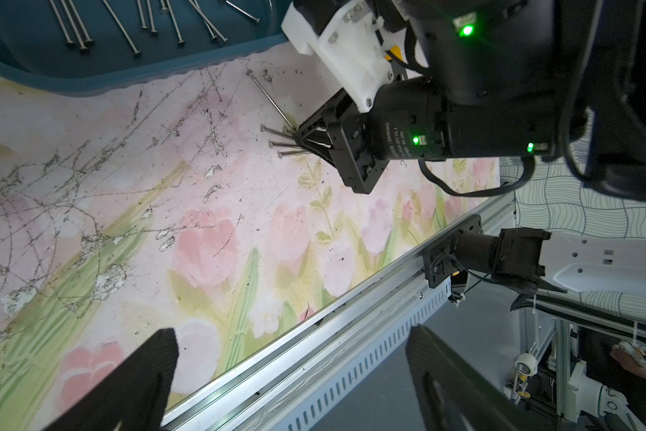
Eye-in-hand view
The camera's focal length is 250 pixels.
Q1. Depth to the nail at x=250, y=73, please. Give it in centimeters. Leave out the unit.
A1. 25.9

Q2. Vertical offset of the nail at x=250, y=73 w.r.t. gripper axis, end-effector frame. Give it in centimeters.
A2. 7.8 up

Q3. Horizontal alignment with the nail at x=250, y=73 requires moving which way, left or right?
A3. left

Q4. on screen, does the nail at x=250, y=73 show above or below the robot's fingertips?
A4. above

